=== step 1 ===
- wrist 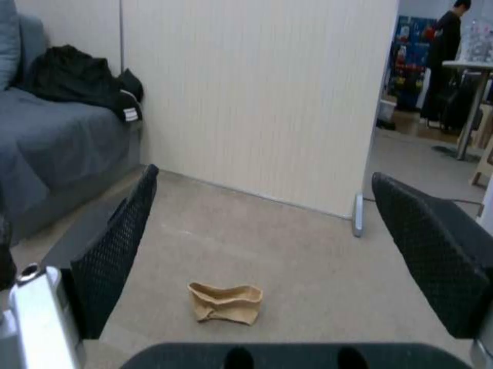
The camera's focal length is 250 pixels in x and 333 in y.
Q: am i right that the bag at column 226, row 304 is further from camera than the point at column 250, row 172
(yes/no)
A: no
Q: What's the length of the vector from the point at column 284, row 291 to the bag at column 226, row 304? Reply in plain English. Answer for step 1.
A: Measured in 3D, the distance from the point at column 284, row 291 to the bag at column 226, row 304 is 0.7 feet.
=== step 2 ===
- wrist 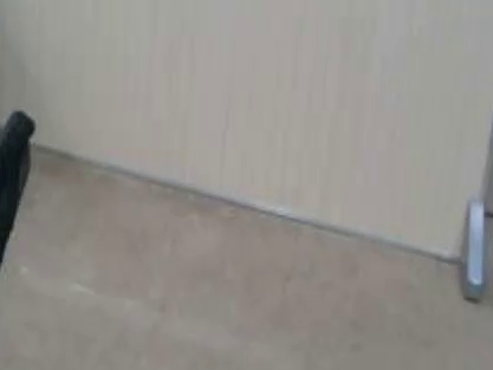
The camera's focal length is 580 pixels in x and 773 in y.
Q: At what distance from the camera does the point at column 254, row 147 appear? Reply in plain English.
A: The depth of the point at column 254, row 147 is 4.3 feet.
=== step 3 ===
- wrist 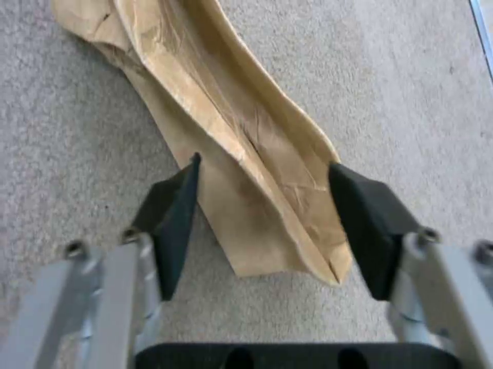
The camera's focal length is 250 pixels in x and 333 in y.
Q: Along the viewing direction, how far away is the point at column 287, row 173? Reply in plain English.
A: From where the picture was taken, the point at column 287, row 173 is about 0.5 feet away.
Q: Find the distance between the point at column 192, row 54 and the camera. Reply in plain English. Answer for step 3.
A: The camera is separated from the point at column 192, row 54 by 0.4 feet.
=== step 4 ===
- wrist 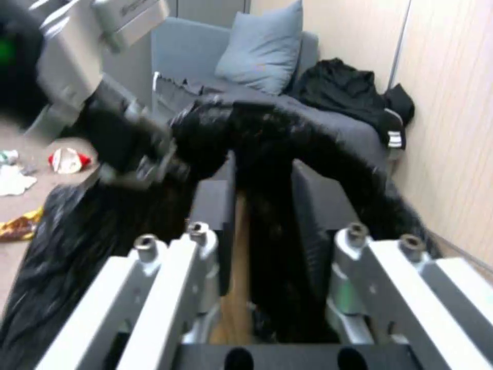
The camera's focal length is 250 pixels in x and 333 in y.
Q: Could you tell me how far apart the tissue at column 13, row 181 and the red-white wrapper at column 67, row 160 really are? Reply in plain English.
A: Measured point to point, the tissue at column 13, row 181 and the red-white wrapper at column 67, row 160 are 0.6 feet apart.
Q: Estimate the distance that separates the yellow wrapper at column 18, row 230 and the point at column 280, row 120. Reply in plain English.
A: As the crow flies, the yellow wrapper at column 18, row 230 to the point at column 280, row 120 is 2.6 feet.
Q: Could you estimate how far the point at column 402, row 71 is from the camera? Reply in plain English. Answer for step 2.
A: Relative to the camera, the point at column 402, row 71 sits at a depth of 4.0 feet.
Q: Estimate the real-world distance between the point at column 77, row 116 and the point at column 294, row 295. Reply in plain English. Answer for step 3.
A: From the point at column 77, row 116 to the point at column 294, row 295 it is 0.5 feet.
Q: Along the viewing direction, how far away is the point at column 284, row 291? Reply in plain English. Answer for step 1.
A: In camera coordinates, the point at column 284, row 291 has a depth of 2.6 feet.
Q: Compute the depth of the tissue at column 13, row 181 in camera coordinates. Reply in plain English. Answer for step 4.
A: The image puts the tissue at column 13, row 181 at a depth of 3.0 feet.
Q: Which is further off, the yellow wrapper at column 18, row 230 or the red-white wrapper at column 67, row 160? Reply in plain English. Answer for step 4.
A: Looking at the yellow wrapper at column 18, row 230 and the red-white wrapper at column 67, row 160, the one further back is the red-white wrapper.
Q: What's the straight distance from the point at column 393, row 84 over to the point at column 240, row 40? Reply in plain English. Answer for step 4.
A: As the crow flies, the point at column 393, row 84 to the point at column 240, row 40 is 2.8 feet.
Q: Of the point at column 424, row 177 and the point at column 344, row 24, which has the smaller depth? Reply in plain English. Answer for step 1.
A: Measured from the camera, the closer of the point at column 424, row 177 and the point at column 344, row 24 is the point at column 344, row 24.
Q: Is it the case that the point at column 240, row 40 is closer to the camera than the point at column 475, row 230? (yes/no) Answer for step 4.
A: no
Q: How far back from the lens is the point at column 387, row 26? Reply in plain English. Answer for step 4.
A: Along the camera's viewing axis, the point at column 387, row 26 is 3.6 feet out.
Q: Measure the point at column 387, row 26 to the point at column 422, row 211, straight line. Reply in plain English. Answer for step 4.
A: The 3D distance between the point at column 387, row 26 and the point at column 422, row 211 comes to 2.0 feet.
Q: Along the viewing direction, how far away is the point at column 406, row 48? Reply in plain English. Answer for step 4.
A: Relative to the camera, the point at column 406, row 48 sits at a depth of 3.4 feet.
